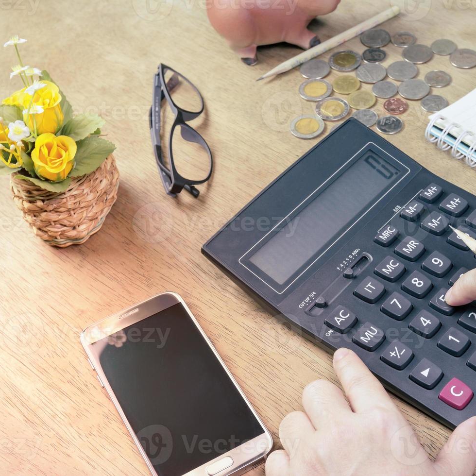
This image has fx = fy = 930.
<question>What's the distance to the artificial flower bouquet from the camera position? Measure in cm.</question>
<answer>62.9</answer>
<question>Work out how far the pile of coin is from the camera's viewpoint. Measure in cm.</question>
<answer>79.3</answer>
<question>What's the camera's distance to the wicker flower pot? Measure in cm.</question>
<answer>66.1</answer>
<question>What's the as-the-crow-flies distance from the black eyeglasses seen at x=186, y=137 to the artificial flower bouquet seen at x=50, y=157? Measure in cm.</question>
<answer>15.6</answer>
<question>Less than 40 cm between the lens and the black eyeglasses? Write 1 for yes and 0 for no.</question>
<answer>0</answer>
<question>quick q: the black calculator under 84 cm from the cam? Write 1 for yes and 0 for no.</question>
<answer>1</answer>
<question>The spot at x=259, y=23 farther than the spot at x=73, y=352 by? Measure in cm.</question>
<answer>15.6</answer>
